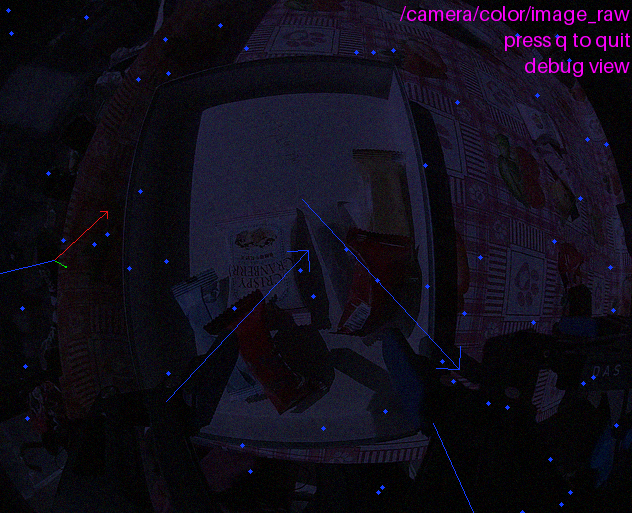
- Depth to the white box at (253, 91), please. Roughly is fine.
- 7 inches.
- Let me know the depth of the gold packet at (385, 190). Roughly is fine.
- 6 inches.
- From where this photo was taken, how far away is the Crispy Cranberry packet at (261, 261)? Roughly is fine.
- 6 inches.
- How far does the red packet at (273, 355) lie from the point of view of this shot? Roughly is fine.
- 6 inches.
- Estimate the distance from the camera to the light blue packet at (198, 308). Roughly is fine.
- 6 inches.
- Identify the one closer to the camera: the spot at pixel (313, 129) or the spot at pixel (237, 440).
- The spot at pixel (237, 440).
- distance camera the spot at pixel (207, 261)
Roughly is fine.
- 7 inches.
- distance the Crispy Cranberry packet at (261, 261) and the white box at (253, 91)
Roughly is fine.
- 6 inches.
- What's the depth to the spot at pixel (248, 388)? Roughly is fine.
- 6 inches.
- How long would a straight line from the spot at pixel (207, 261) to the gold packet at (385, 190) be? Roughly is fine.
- 6 inches.
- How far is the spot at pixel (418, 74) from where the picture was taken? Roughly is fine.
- 7 inches.
